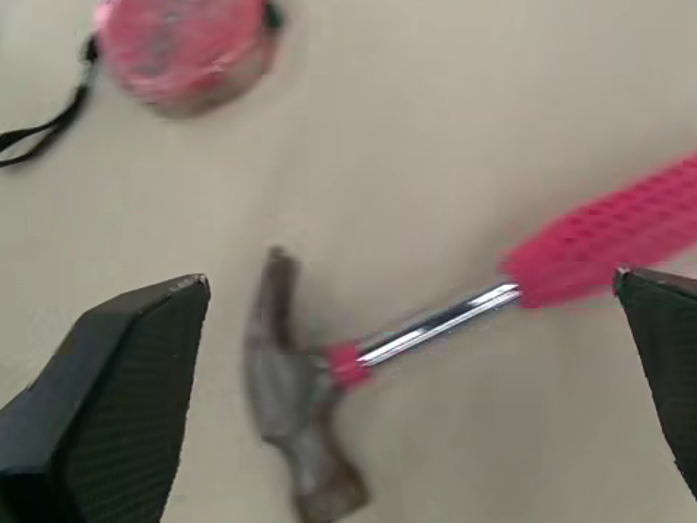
Need depth of point [402, 335] from the camera. Tell me briefly.
Answer:
About 148 mm from the camera.
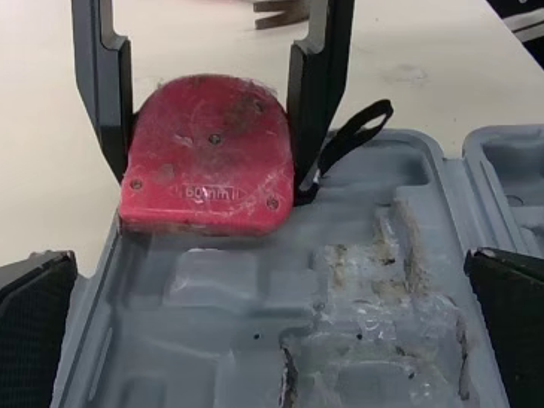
Need depth of point [270, 393] from the camera. Tell me briefly.
Answer:
About 159 mm from the camera.
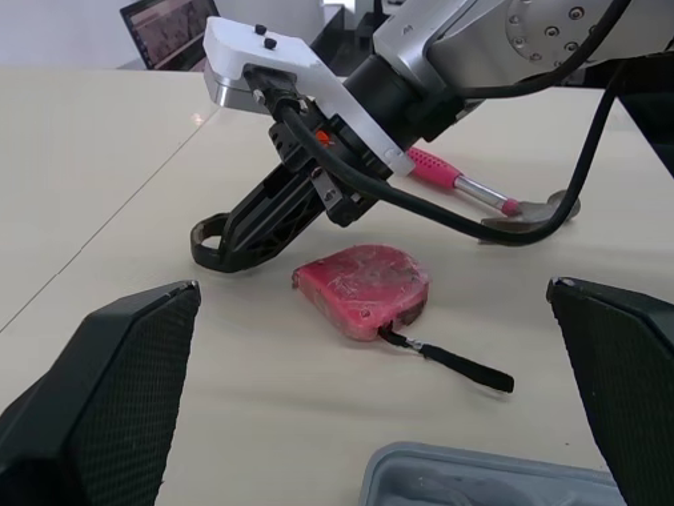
Need depth of point [224, 105] from the camera. Tell me briefly.
Answer:
About 245 mm from the camera.
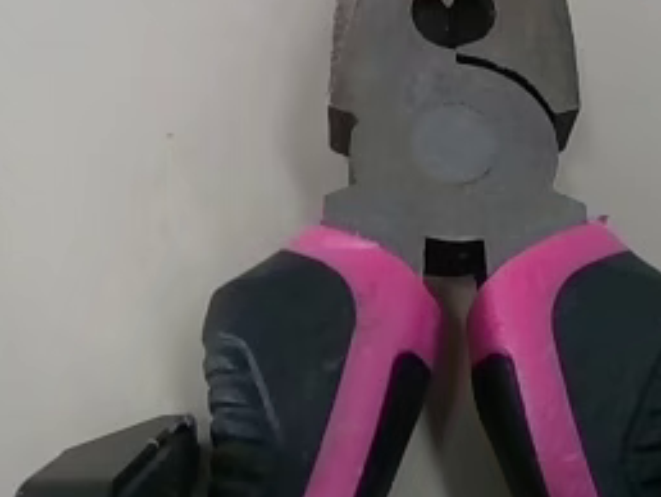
Need depth of point [521, 464] from the camera. Tell me briefly.
Answer:
About 88 mm from the camera.
